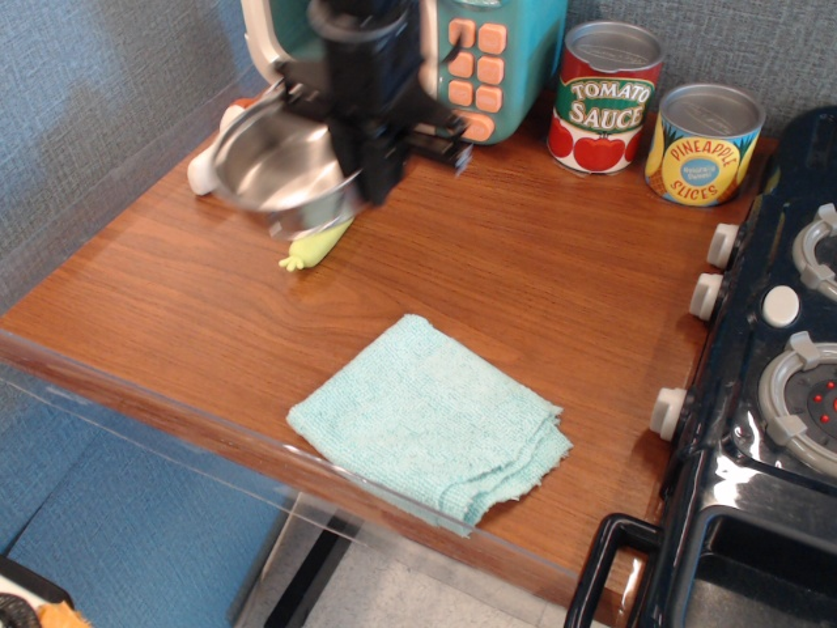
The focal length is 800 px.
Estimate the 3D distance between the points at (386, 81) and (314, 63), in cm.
5.0
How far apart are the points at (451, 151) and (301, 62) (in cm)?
8.8
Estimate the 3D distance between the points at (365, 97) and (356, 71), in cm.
1.4
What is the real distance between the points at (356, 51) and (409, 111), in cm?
3.9
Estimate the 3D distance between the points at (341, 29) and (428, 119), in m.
0.06
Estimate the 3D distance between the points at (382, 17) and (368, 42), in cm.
1.3
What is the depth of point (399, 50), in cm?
36.2
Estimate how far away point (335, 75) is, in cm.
36.1
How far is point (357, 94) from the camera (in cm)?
36.4
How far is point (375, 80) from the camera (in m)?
0.35
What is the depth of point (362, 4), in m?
0.32
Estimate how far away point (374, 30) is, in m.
0.33
